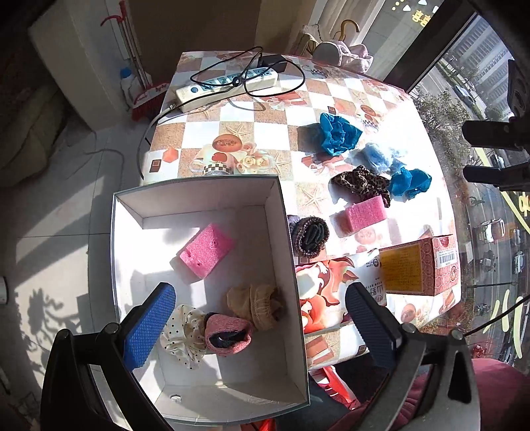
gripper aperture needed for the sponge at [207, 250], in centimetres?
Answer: 5.0 cm
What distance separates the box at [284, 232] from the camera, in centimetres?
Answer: 22.7 cm
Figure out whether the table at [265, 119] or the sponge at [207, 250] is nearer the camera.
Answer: the sponge
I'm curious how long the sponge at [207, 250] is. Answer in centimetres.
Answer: 7.0 cm
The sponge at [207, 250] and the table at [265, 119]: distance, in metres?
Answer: 0.271 m
